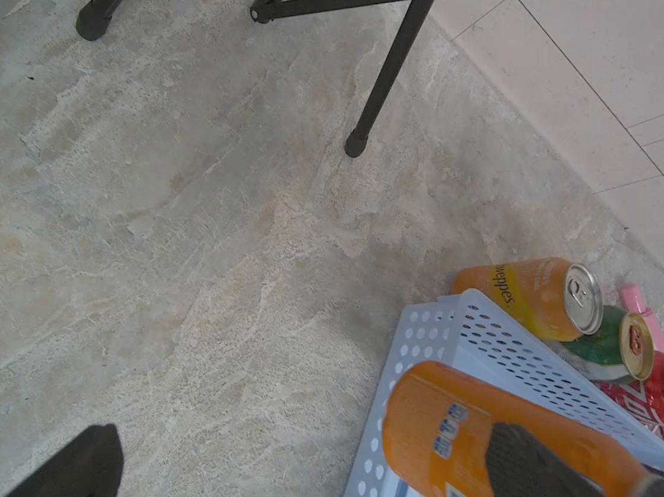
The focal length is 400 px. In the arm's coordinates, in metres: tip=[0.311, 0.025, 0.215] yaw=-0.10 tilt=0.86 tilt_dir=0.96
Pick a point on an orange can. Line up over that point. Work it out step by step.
Orange can: at (443, 408)
Spot straight below the gripper: (155, 364)
Gap right in the picture ≈ 0.111 m
Gap up in the picture ≈ -0.013 m
Picture right, in the arm's axes = (cos(yaw), sin(yaw)) = (cos(-0.10), sin(-0.10)) = (0.995, -0.100)
Picture up, in the arm's axes = (-sin(yaw), cos(yaw)) = (0.100, 0.995)
Move = gap right × picture right + gap up × picture up = 0.111 × (0.995, -0.100) + (-0.013) × (0.100, 0.995) = (0.109, -0.024) m
Goal = tip + move = (0.311, 0.025) + (0.109, -0.024) = (0.420, 0.001) m
Distance to move = √(0.109² + (-0.024)²) = 0.112 m
Lined up before the move (within 0.02 m)? 0.112 ≥ 0.02, so no
